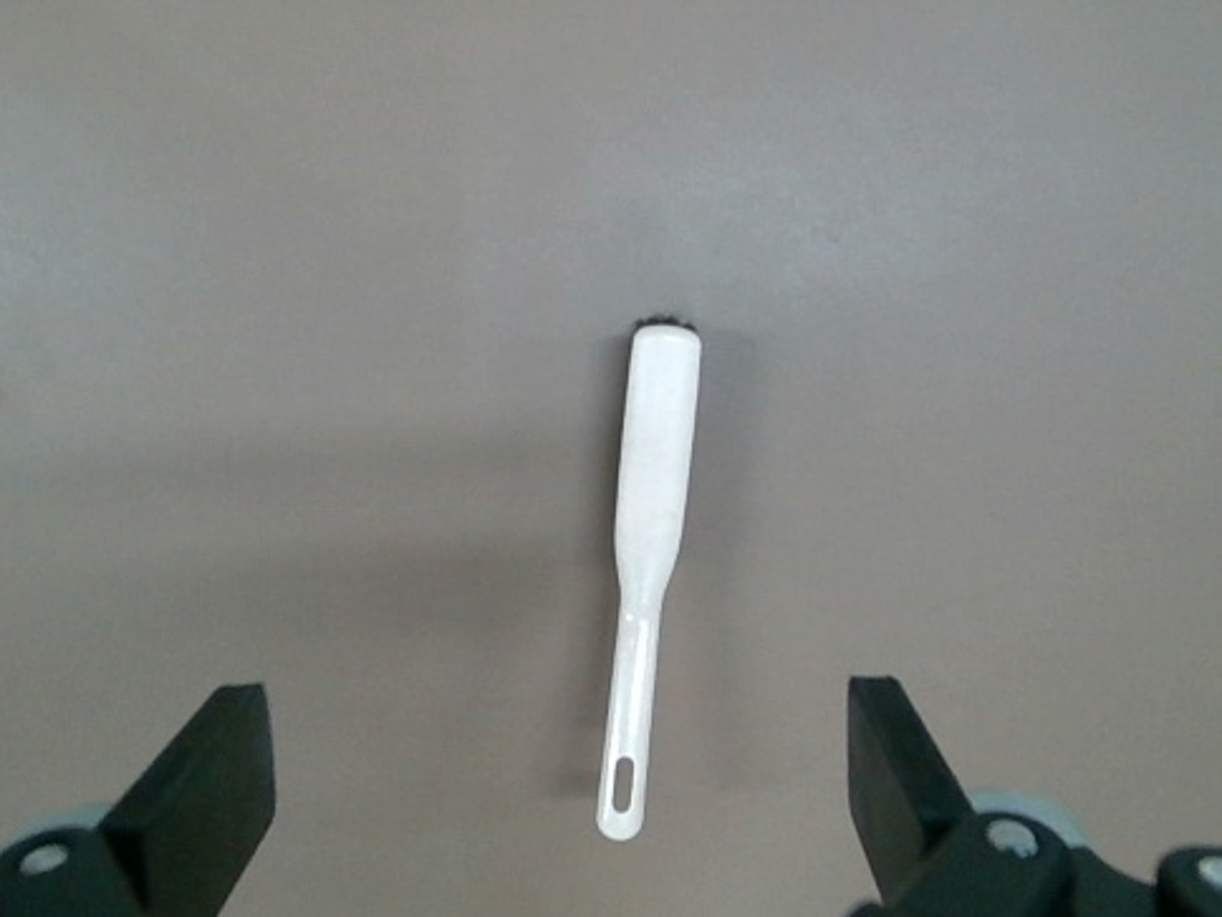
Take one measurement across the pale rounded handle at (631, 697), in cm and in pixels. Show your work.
Physical size ≈ 13.4 cm
Opposite edges: (617, 840), (640, 613)
Size in pixels = √((640 − 617)² + (840 − 613)²) = 228 px
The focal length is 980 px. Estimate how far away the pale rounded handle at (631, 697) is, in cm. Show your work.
Depth = focal length × physical size ÷ size in pixels = 980 × 13.4 ÷ 228 = 57.6 cm
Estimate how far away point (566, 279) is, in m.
0.594
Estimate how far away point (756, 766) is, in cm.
60.8
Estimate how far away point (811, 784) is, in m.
0.608
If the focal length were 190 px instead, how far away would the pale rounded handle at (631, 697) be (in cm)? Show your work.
Depth = focal length × physical size ÷ size in pixels = 190 × 13.4 ÷ 228 = 11.2 cm
